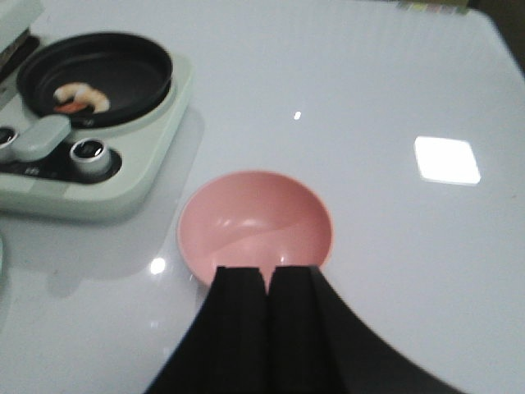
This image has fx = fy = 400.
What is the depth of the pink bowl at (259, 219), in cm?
35.6
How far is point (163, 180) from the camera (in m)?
0.456
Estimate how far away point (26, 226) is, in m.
0.400
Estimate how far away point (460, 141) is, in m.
0.534
